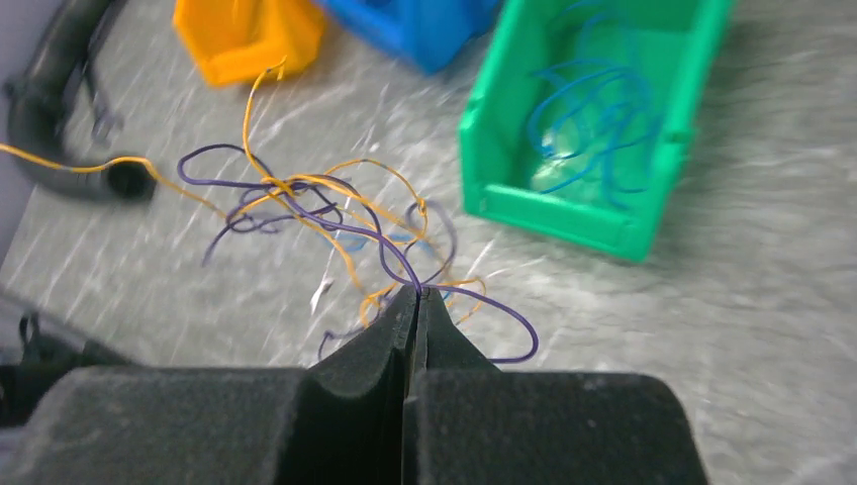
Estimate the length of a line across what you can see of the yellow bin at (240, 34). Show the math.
Real span ~ 13.2 cm
Edge pixels: (183, 43), (319, 43)
Apparent span = 319 - 183 = 136 px
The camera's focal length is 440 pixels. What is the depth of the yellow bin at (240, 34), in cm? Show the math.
Distance from the camera = focal length * real span / apparent span = 440 * 13.2 / 136 = 42.7 cm
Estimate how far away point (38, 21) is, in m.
0.591
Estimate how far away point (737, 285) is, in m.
0.261
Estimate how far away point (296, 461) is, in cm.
3.4
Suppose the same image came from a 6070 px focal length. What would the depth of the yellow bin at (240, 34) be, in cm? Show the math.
Distance from the camera = focal length * real span / apparent span = 6070 * 13.2 / 136 = 589.1 cm
